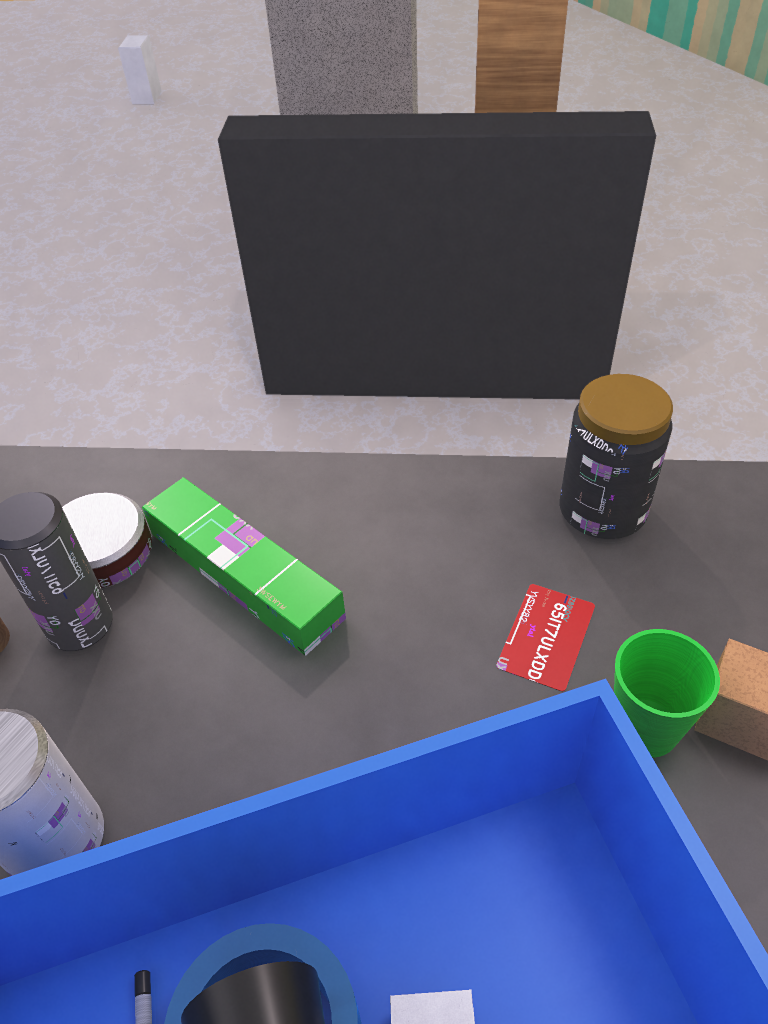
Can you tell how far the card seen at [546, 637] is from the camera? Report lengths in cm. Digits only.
66.5

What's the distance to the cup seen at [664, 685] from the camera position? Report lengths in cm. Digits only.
60.6

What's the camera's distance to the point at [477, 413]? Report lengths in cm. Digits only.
216.1

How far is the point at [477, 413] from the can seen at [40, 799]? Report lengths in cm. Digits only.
177.4

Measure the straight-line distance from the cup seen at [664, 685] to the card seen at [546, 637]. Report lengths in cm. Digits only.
9.7

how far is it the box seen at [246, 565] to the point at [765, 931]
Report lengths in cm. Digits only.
43.1

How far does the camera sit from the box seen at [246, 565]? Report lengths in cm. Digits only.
67.9

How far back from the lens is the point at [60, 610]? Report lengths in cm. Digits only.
63.3

